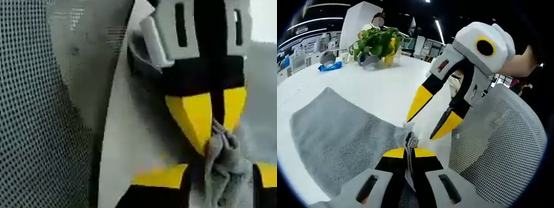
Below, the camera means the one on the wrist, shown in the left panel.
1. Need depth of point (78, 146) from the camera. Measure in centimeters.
approximately 18.9 centimeters
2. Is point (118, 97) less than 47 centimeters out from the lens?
yes
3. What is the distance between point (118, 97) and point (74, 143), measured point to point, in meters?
approximately 0.065 meters
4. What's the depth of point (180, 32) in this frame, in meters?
approximately 0.124 meters
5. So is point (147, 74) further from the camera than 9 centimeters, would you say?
yes
